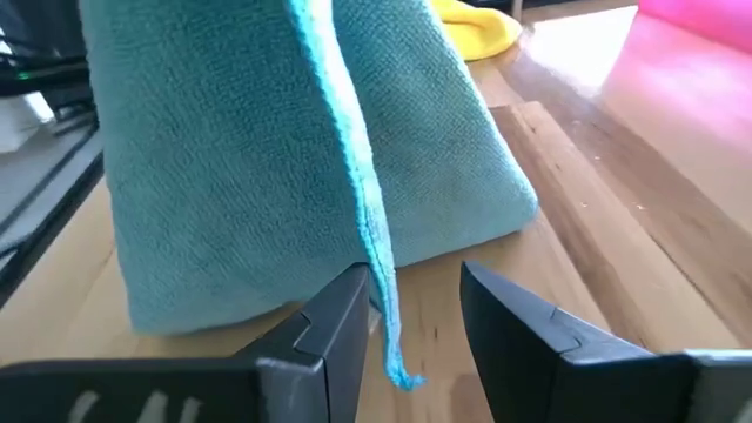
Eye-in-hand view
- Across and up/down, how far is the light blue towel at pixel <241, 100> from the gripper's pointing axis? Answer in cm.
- left by 5.5 cm; up by 4.7 cm
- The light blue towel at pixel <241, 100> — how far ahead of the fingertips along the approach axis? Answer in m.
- 0.029 m
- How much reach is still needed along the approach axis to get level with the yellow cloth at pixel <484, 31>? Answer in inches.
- 12.9 in
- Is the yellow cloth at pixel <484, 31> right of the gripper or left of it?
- right
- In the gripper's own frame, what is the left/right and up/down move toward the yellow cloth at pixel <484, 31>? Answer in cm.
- right by 9.2 cm; up by 9.2 cm
